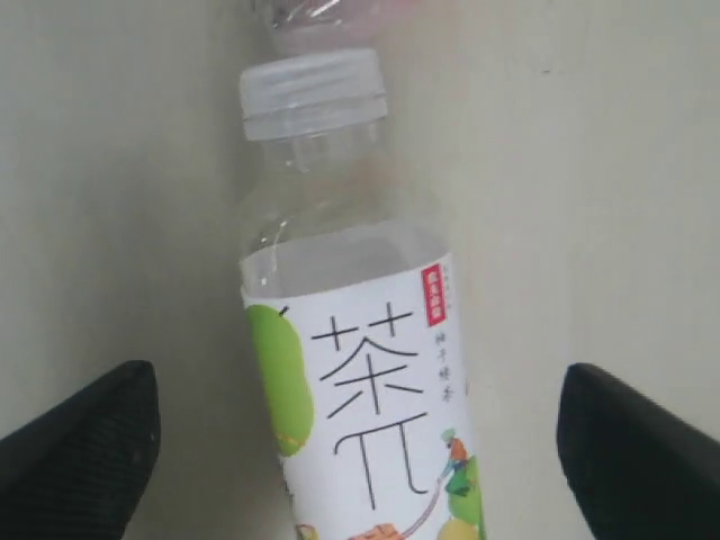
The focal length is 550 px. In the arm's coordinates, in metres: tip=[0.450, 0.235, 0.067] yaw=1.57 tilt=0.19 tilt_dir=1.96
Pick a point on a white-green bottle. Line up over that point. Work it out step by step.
White-green bottle: at (351, 298)
Where the gripper would land: (337, 342)
Error right in the picture ≈ 0.003 m
Error up in the picture ≈ 0.012 m
Picture right, in the arm's axes = (cos(yaw), sin(yaw)) = (cos(1.57), sin(1.57)) = (0.001, 1.000)
Picture up, in the arm's axes = (-sin(yaw), cos(yaw)) = (-1.000, 0.001)
Move = error right × picture right + error up × picture up = 0.003 × (0.001, 1.000) + 0.012 × (-1.000, 0.001) = (-0.012, 0.003) m
Target = tip + move = (0.450, 0.235) + (-0.012, 0.003) = (0.438, 0.238) m
Length of the move = √((-0.012)² + 0.003²) = 0.012 m
Already lined up (within 0.02 m)? 0.012 < 0.02, so yes
